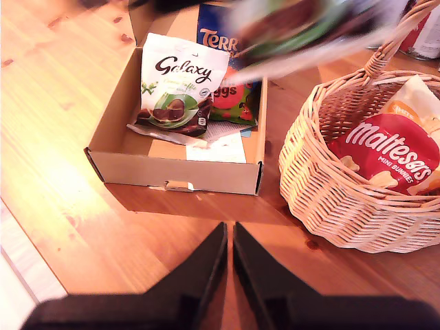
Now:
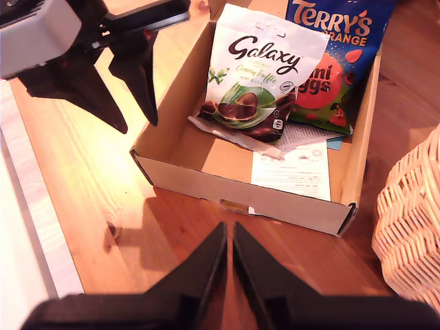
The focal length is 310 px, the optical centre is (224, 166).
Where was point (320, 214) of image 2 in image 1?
[241, 177]
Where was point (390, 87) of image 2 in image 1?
[280, 90]
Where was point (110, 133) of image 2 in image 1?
[55, 146]
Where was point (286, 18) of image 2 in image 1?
[197, 42]
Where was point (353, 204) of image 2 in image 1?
[260, 162]
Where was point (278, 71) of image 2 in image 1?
[197, 81]
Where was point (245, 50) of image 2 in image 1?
[169, 67]
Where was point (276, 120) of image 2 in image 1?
[200, 118]
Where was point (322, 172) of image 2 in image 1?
[239, 154]
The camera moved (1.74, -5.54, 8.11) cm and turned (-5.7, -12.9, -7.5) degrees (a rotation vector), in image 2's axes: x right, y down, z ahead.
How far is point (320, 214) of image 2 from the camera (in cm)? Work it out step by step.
Match in image 1: (241, 177)
Lens distortion: small
Corrected for the turn = (241, 177) rotated by (5.7, 12.9, 7.5) degrees = (313, 153)
Parallax in y = 153 - 214 = -61 px
Pixels from centre = 153 - 166 = -13 px
Depth = (focal length * move down - pixels from centre * move ahead) / parallax = (310 * (-5.54) - (-13) * 8.11) / (-61) = (-1717.4 - (-105.43)) / (-61) = -1611.97 / (-61) = 26.4 cm
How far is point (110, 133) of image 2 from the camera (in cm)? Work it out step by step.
Match in image 1: (55, 146)
Lens distortion: small
Corrected for the turn = (55, 146) rotated by (5.7, 12.9, 7.5) degrees = (141, 102)
Parallax in x = 141 - 110 = 31 px
Pixels from centre = 141 - 224 = -83 px
Depth = (focal length * move right - pixels from centre * move ahead) / parallax = (310 * 1.74 - (-83) * 8.11) / 31 = (539.4 - (-673.13)) / 31 = 1212.53 / 31 = 39.1 cm
